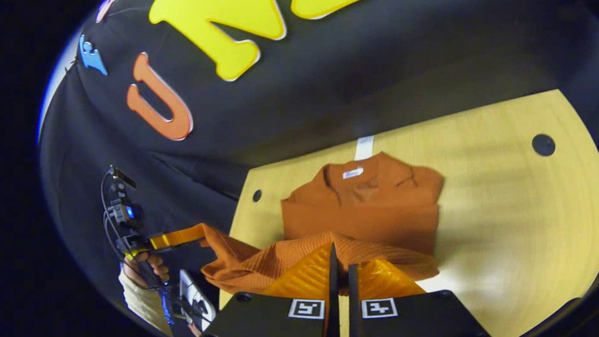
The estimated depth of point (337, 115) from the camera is 40.8 cm.
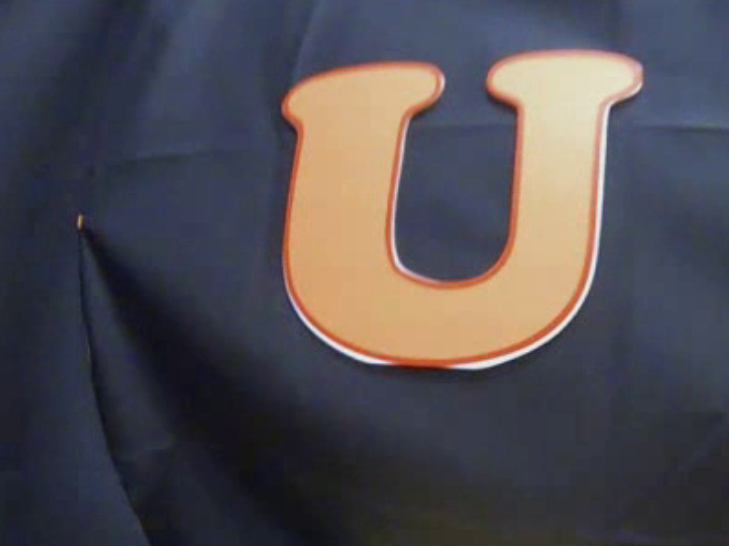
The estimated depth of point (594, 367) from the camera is 41.5 cm.
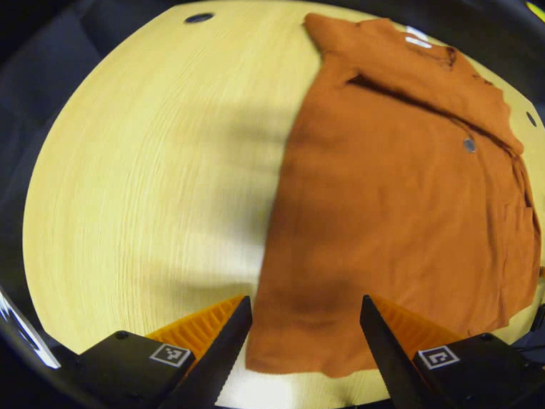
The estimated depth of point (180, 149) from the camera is 18.9 cm.
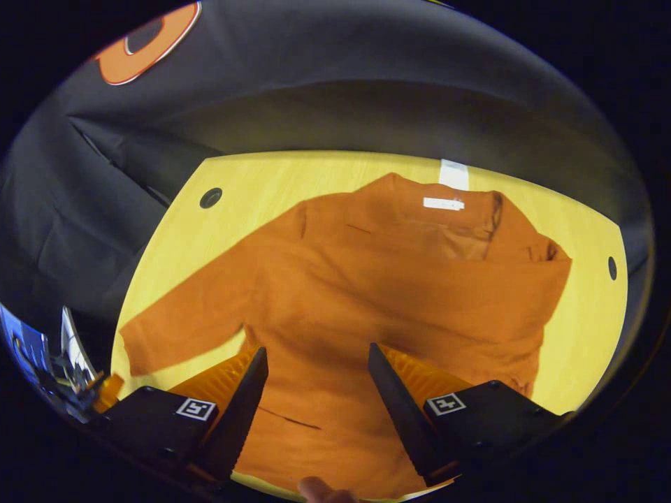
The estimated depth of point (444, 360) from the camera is 19.1 cm.
